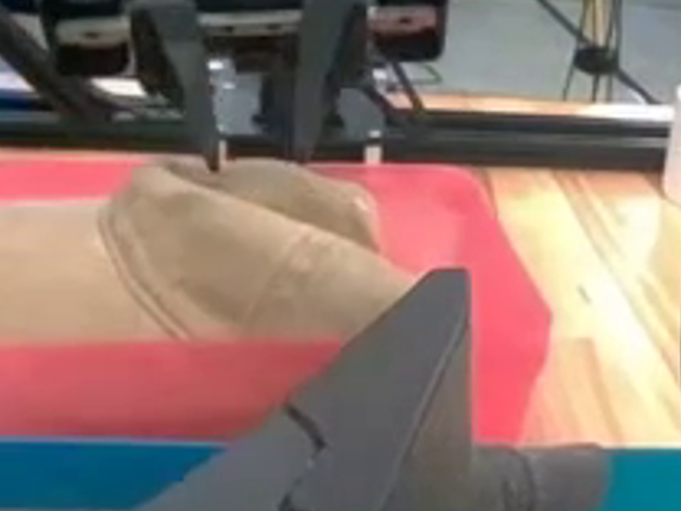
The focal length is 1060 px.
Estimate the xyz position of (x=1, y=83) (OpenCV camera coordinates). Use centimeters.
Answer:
(-25.1, -13.1, 82.9)

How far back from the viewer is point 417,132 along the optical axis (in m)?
0.788

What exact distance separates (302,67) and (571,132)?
38.9 centimetres

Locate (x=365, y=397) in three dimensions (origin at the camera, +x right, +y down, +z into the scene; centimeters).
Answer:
(0.2, 1.0, 7.7)

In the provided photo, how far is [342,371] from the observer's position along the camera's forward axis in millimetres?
81

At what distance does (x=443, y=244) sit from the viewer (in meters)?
0.529

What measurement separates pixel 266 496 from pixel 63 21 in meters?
0.463

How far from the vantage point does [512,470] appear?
0.979 feet

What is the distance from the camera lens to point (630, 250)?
0.639 meters

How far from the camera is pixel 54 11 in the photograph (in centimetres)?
49.0

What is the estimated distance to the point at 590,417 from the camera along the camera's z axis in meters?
0.472

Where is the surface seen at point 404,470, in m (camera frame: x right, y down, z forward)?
(0.004, 0.013, 0.067)

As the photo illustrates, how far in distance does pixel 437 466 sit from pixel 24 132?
724 mm

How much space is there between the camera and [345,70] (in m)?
0.500

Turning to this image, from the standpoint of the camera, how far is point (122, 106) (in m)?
0.776
